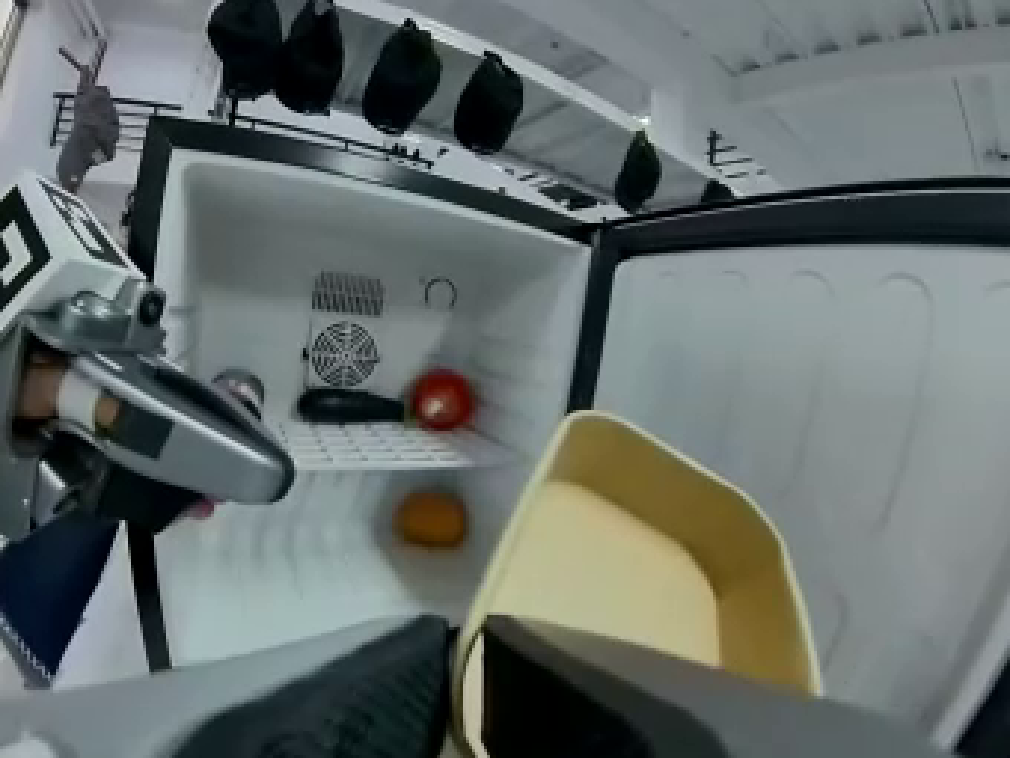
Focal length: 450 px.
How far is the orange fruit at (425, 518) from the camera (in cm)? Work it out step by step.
Physical span: about 10.3 cm
Endpoints: (393, 518), (467, 518)
Span in the image = 467 - 393 = 74 px
Distance from the camera = focal length * physical span / span in the image = 450 * 10.3 / 74 = 62.6 cm
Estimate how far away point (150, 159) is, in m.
0.249
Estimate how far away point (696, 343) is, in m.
0.302
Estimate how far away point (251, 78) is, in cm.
74.8
